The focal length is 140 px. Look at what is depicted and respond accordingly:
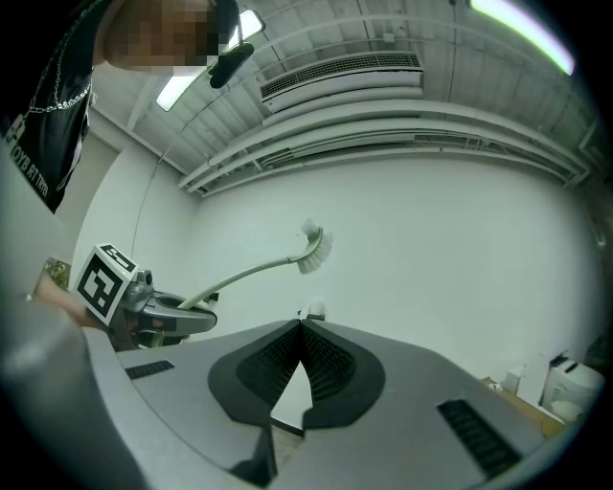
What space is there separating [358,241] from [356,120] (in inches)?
39.97

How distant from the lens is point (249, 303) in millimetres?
1162

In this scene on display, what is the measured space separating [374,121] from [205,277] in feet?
7.442

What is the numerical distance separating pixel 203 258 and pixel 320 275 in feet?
4.901

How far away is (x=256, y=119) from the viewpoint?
1216 millimetres

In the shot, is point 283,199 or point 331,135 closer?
point 331,135

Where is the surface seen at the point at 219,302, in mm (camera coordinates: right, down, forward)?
(-857, 573, 1285)

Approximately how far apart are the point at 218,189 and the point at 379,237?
2190 millimetres

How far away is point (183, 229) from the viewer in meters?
1.872

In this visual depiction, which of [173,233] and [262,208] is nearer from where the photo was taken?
[262,208]

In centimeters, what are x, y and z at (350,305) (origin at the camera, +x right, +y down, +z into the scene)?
(29.4, 39.1, 88.6)

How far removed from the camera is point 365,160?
1.221 m

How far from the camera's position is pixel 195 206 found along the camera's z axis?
207.6 centimetres

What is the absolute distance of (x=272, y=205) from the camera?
144.0 centimetres

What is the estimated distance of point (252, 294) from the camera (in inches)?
46.51

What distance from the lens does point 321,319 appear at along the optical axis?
87.1cm

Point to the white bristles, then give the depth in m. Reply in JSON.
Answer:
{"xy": [315, 246], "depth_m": 0.268}
